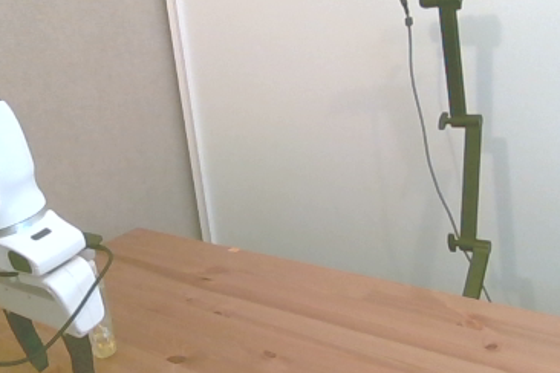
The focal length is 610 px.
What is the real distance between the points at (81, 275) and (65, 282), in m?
0.019
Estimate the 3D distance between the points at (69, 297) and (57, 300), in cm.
2.4
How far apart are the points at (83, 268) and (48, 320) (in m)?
0.079
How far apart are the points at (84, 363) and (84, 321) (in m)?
0.088
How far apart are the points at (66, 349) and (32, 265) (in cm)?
12.8
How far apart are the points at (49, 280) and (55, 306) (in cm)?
4.2
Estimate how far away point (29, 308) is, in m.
0.666
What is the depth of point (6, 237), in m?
0.616
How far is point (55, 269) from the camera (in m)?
0.611
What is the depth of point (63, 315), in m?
0.625
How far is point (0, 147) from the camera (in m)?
0.599
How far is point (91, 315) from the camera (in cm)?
62.2
